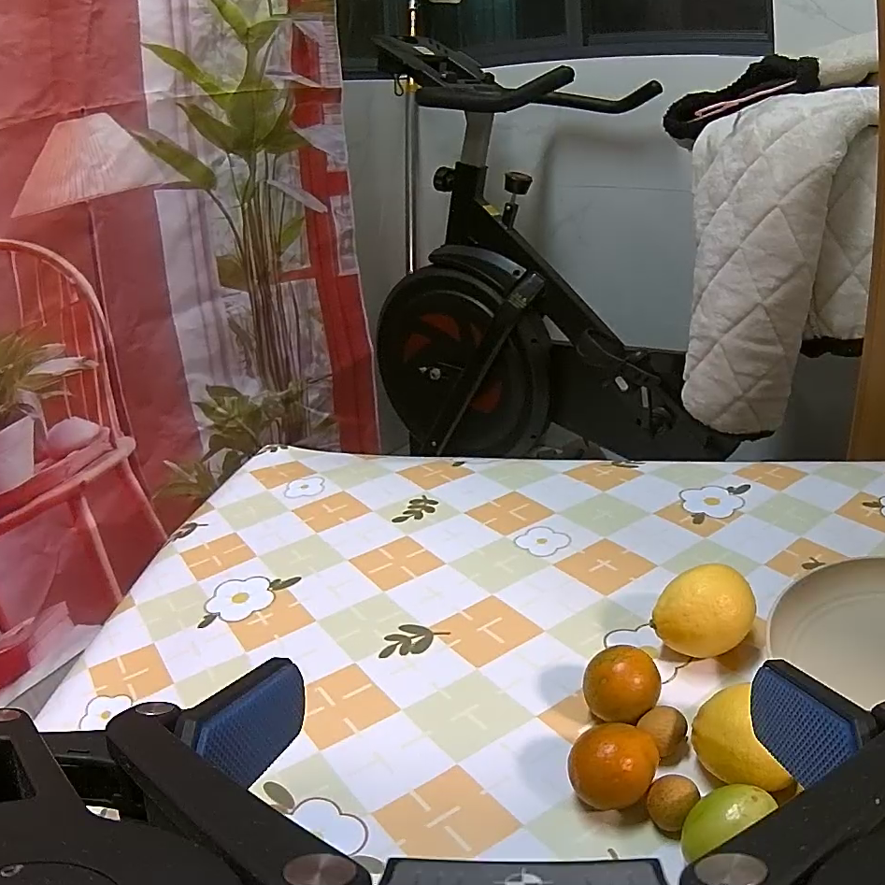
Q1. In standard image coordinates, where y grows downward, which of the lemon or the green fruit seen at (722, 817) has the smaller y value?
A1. The lemon

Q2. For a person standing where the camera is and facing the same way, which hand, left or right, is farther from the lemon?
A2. Left

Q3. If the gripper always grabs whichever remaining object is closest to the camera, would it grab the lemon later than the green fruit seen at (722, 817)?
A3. Yes

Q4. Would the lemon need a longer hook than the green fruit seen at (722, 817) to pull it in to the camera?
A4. Yes

